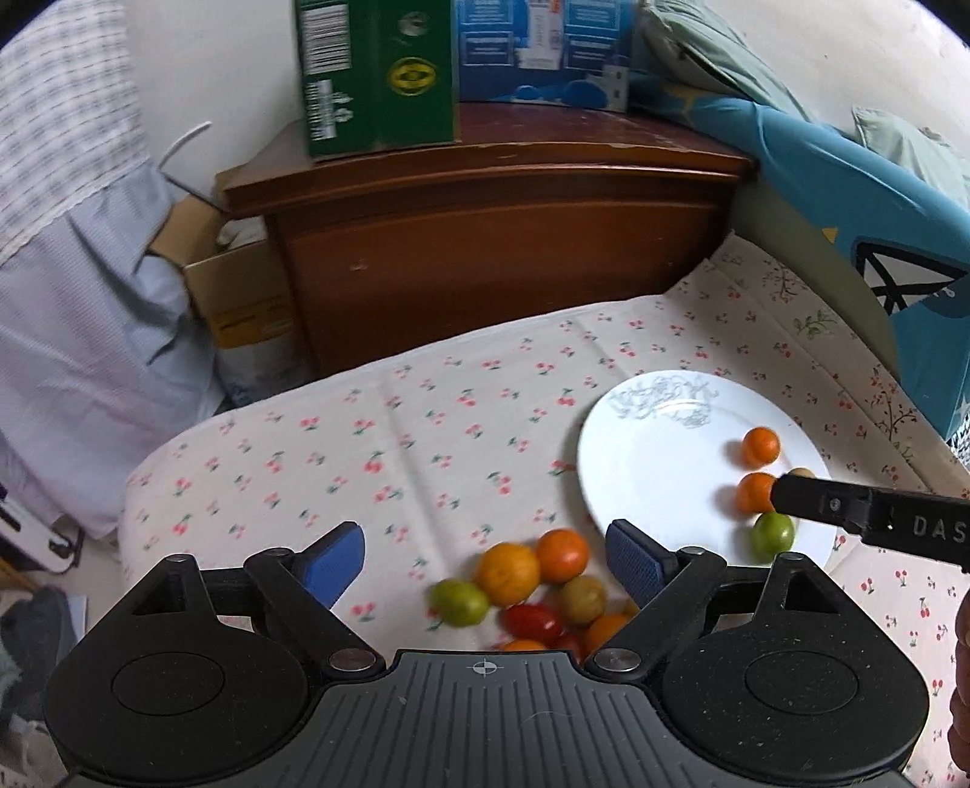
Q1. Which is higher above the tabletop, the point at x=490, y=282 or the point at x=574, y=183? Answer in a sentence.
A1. It's the point at x=574, y=183.

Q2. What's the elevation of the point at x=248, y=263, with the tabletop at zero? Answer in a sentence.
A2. Its height is 3.3 cm.

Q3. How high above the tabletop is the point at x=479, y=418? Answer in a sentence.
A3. It's 0.0 cm up.

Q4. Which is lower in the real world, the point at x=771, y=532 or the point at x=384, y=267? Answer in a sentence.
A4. It's the point at x=771, y=532.

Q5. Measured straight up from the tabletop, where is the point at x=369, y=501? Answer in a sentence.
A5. Its height is 0.0 cm.

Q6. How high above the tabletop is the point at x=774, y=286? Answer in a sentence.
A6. It's 6.7 cm up.

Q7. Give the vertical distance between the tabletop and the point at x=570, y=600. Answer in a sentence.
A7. It's 2.1 cm up.

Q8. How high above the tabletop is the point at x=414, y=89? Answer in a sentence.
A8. It's 21.4 cm up.

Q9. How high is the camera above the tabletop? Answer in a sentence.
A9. It's 25.5 cm up.

